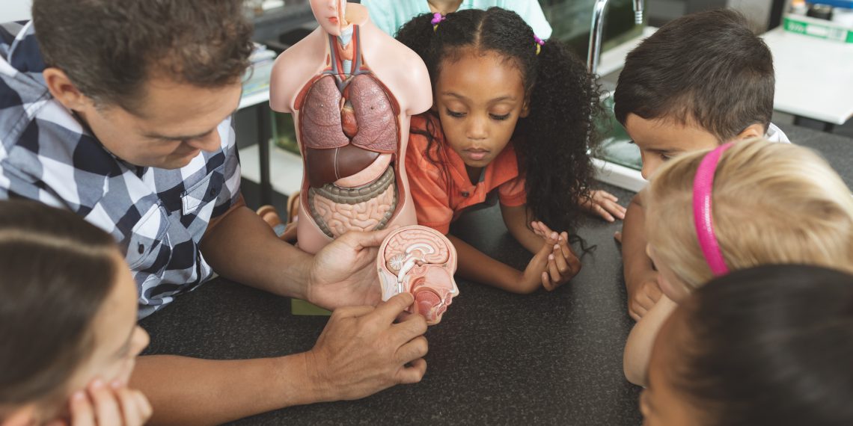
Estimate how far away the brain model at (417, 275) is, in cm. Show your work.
Opposite edges: (428, 227), (428, 325)
True size ≈ 14.2 cm
Size in the image = 325 - 227 = 98 px
Focal length ≈ 680 px
Distance = focal length · true size / size in the image = 680 · 14.2 / 98 = 98.5 cm
